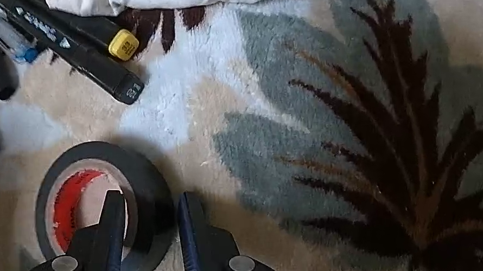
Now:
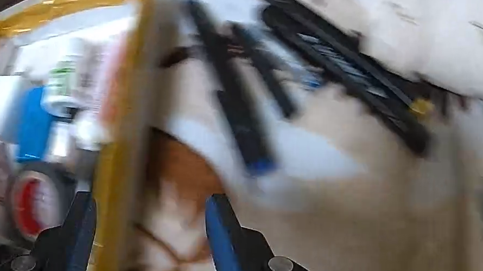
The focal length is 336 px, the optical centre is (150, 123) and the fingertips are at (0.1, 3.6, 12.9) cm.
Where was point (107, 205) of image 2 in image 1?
out of view
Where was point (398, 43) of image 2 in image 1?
out of view
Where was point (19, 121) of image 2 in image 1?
out of view
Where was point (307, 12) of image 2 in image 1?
out of view
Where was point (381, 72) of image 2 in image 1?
[77, 20]
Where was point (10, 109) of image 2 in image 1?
out of view
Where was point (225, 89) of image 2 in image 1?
out of view
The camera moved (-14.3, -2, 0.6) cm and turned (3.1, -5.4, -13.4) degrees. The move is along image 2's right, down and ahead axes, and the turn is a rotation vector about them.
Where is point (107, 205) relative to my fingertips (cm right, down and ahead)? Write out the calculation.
Same point in image 1: out of view, so can't triangulate
Depth ≈ 17.1 cm
Right of the camera = (x − centre x) × depth / focal length = (107 − 150) × 17.1 / 336 = -2.2 cm
Down from the camera = (y − centre y) × depth / focal length = (205 − 123) × 17.1 / 336 = 4.2 cm
Offset = (right, down, depth) − fingertips = (-2.2, 4.2, 17.1) − (0.1, 3.6, 12.9) = (-2.3, 0.6, 4.2) cm
Is that point where the fingertips would close? no
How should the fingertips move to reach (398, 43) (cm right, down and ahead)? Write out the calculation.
Same point in image 1: out of view, so can't triangulate
Depth ≈ 14.9 cm
Right of the camera ≈ 14.2 cm
Down from the camera ≈ -4.6 cm
Offset = (right, down, depth) − fingertips = (14.2, -4.6, 14.9) − (0.1, 3.6, 12.9) = (14.1, -8.2, 2.0) cm
Is that point where the fingertips would close? no
